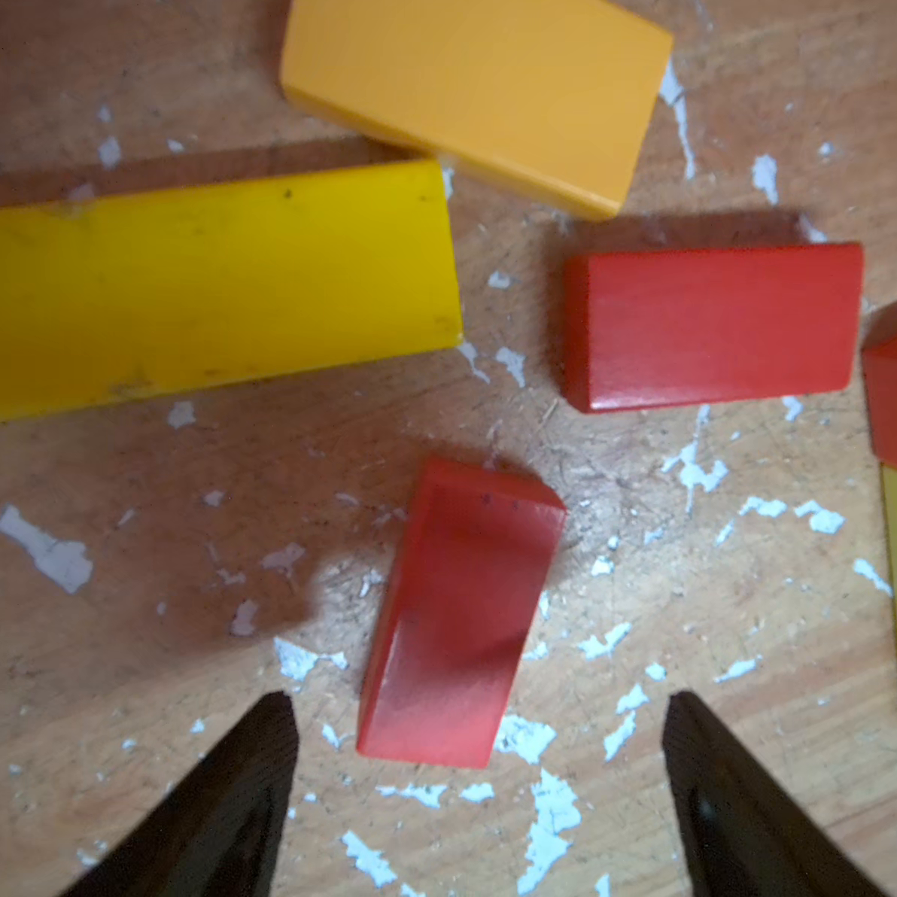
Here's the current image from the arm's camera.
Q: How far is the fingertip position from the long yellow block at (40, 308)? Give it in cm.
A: I estimate 9.8 centimeters.
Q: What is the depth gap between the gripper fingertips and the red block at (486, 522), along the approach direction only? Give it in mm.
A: The red block at (486, 522): 20 millimeters.
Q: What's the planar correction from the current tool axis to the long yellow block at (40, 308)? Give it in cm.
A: Move 6.8 centimeters to the left and 6.8 centimeters up.
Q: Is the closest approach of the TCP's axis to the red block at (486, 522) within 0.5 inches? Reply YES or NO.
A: NO
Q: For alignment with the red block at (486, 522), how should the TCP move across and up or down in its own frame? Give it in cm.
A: To center the red block at (486, 522) on the tool axis, the gripper moves 0.2 centimeters to the right and 2.8 centimeters up.
